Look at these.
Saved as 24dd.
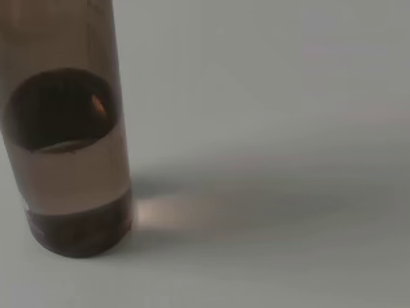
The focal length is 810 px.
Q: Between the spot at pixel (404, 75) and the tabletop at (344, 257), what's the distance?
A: ~16.0 centimeters.
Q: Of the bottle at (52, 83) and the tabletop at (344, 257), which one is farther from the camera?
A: The tabletop.
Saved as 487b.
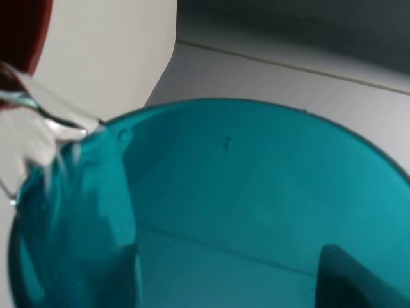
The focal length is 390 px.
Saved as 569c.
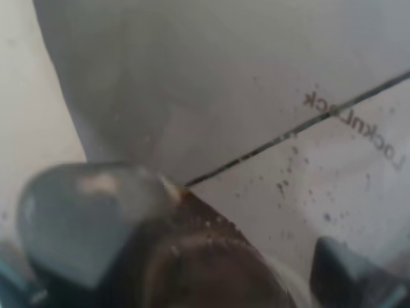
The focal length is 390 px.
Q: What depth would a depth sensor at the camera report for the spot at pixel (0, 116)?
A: ~22.5 centimeters.
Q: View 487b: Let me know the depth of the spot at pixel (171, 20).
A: ~49.2 centimeters.
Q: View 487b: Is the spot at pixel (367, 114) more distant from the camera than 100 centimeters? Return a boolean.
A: False
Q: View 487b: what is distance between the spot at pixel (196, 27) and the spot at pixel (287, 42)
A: ~14.1 centimeters.
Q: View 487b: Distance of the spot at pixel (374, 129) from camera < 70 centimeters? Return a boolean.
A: True
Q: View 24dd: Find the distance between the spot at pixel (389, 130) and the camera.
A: ~51.9 centimeters.
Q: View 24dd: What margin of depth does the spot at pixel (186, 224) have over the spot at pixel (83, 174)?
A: ~6.5 centimeters.
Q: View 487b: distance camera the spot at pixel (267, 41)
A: ~59.6 centimeters.
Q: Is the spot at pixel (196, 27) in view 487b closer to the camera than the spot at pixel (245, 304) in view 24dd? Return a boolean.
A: False
